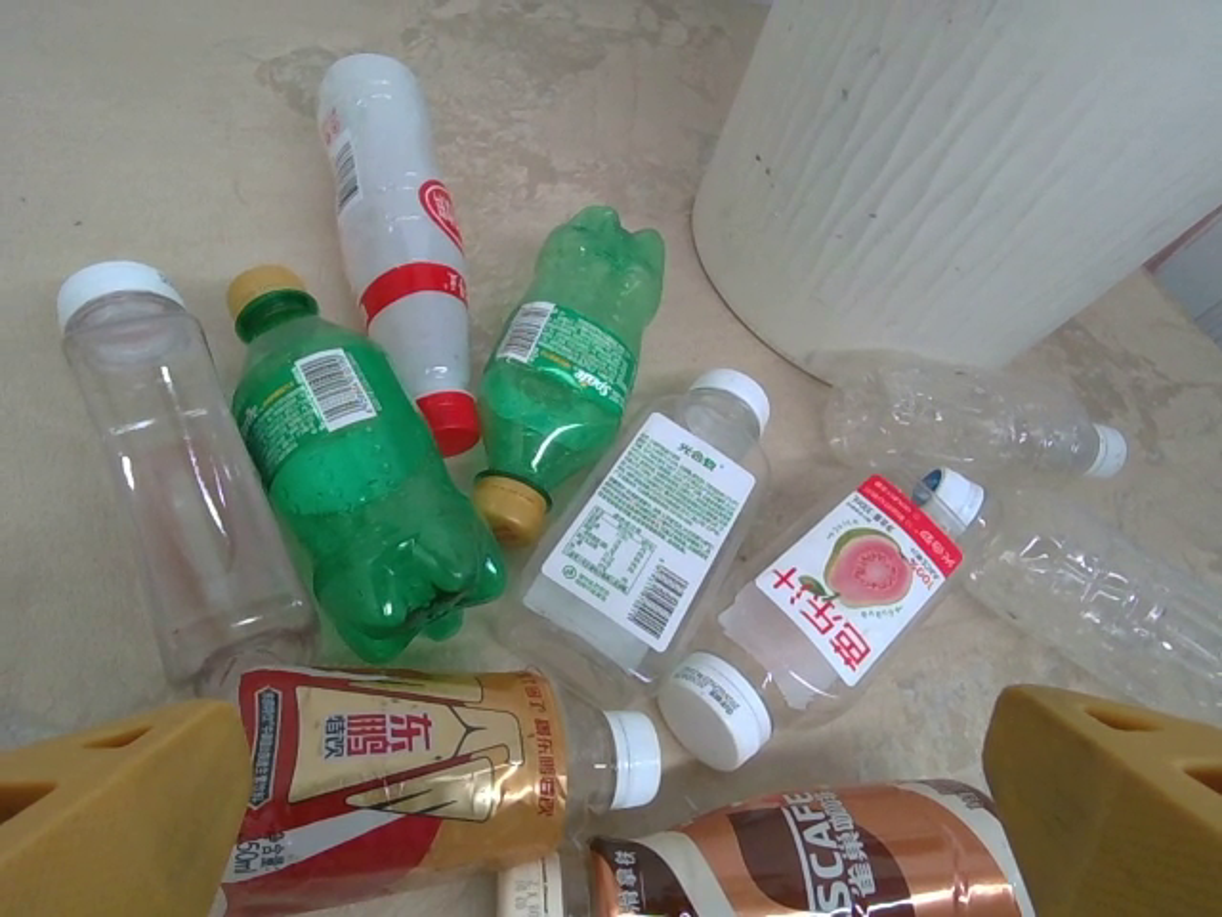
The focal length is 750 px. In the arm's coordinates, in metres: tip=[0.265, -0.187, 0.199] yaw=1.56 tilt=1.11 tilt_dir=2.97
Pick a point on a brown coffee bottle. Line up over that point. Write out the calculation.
Brown coffee bottle: at (800, 860)
Where the gripper would land: (454, 866)
Gap right in the picture ≈ 0.103 m
Gap up in the picture ≈ 0.005 m
Picture right, in the arm's axes = (cos(yaw), sin(yaw)) = (cos(1.56), sin(1.56)) = (0.011, 1.000)
Picture up, in the arm's axes = (-sin(yaw), cos(yaw)) = (-1.000, 0.011)
Move = gap right × picture right + gap up × picture up = 0.103 × (0.011, 1.000) + 0.005 × (-1.000, 0.011) = (-0.004, 0.103) m
Target = tip + move = (0.265, -0.187) + (-0.004, 0.103) = (0.261, -0.084) m
Length of the move = √((-0.004)² + 0.103²) = 0.103 m
Lined up to begin with (within 0.02 m)? 0.103 ≥ 0.02, so no
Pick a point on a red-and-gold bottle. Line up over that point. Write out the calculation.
Red-and-gold bottle: at (392, 767)
Where the gripper would land: (454, 866)
Gap right in the picture ≈ -0.020 m
Gap up in the picture ≈ 0.021 m
Picture right, in the arm's axes = (cos(yaw), sin(yaw)) = (cos(1.56), sin(1.56)) = (0.011, 1.000)
Picture up, in the arm's axes = (-sin(yaw), cos(yaw)) = (-1.000, 0.011)
Move = gap right × picture right + gap up × picture up = -0.020 × (0.011, 1.000) + 0.021 × (-1.000, 0.011) = (-0.021, -0.020) m
Target = tip + move = (0.265, -0.187) + (-0.021, -0.020) = (0.244, -0.207) m
Length of the move = √((-0.021)² + (-0.020)²) = 0.029 m
Lined up to begin with (within 0.02 m)? 0.029 ≥ 0.02, so no
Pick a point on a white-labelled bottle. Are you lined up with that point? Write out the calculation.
White-labelled bottle: at (648, 528)
Where the gripper would land: (454, 866)
Gap right in the picture ≈ 0.061 m
Gap up in the picture ≈ 0.118 m
Picture right, in the arm's axes = (cos(yaw), sin(yaw)) = (cos(1.56), sin(1.56)) = (0.011, 1.000)
Picture up, in the arm's axes = (-sin(yaw), cos(yaw)) = (-1.000, 0.011)
Move = gap right × picture right + gap up × picture up = 0.061 × (0.011, 1.000) + 0.118 × (-1.000, 0.011) = (-0.117, 0.062) m
Target = tip + move = (0.265, -0.187) + (-0.117, 0.062) = (0.148, -0.125) m
Length of the move = √((-0.117)² + 0.062²) = 0.132 m
Lined up (within 0.02 m)? 0.132 ≥ 0.02, so no
